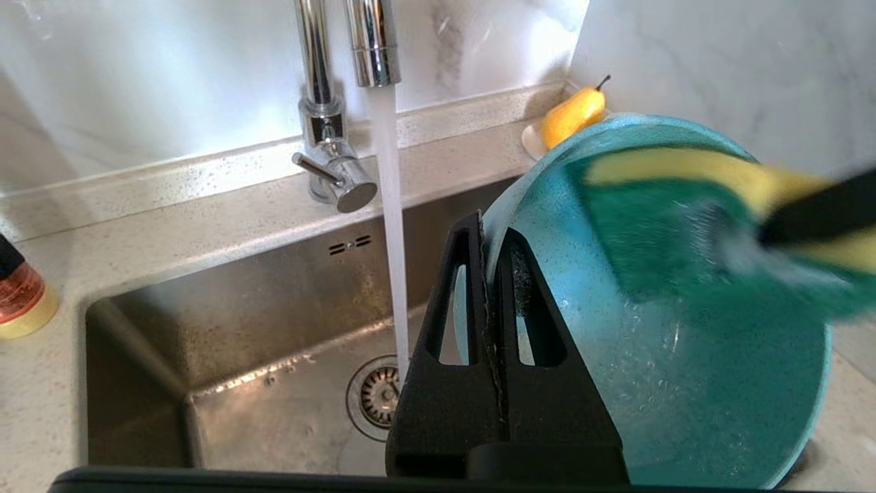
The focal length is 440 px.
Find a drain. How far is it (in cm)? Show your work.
Position in the image: (372, 389)
Edges: (372, 359), (372, 438)
Apparent size = 438 − 359 = 79 px
Real size ≈ 9.9 cm
Distance from the camera = focal length × real size ÷ apparent size = 440 × 9.9 ÷ 79 = 55.1 cm
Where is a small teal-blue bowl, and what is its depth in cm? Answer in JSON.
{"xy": [710, 375], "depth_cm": 15.0}
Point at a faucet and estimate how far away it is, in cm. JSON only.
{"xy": [342, 183], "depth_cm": 42.0}
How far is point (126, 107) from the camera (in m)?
0.401
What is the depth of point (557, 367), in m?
0.085
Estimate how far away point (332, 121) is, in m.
0.435
